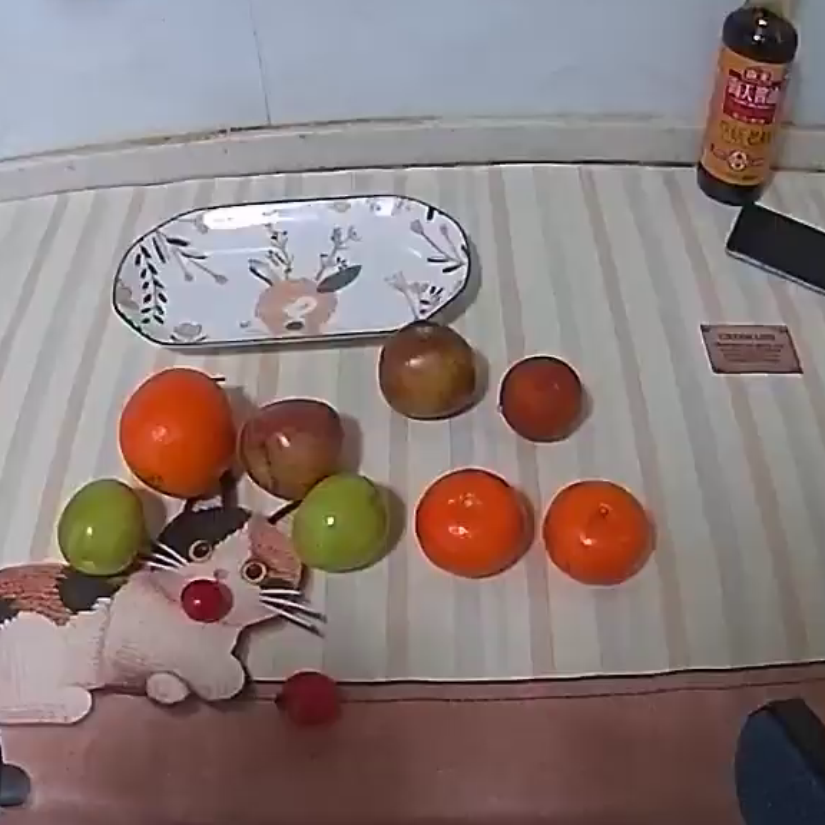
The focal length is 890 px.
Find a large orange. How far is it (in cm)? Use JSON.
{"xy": [178, 438], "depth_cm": 54.7}
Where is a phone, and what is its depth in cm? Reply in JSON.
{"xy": [768, 238], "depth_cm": 68.8}
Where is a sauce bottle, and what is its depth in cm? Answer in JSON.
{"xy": [759, 37], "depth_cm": 59.4}
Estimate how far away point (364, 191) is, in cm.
75.8
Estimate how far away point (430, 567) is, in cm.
54.4
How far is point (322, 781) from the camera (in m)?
0.472
